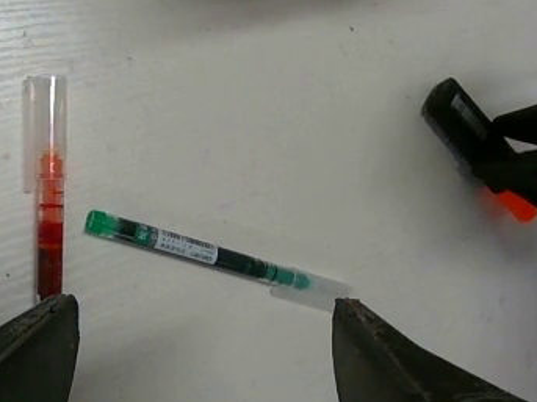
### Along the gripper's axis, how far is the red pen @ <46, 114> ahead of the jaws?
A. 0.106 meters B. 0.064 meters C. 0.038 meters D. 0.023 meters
A.

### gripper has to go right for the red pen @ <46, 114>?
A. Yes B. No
B.

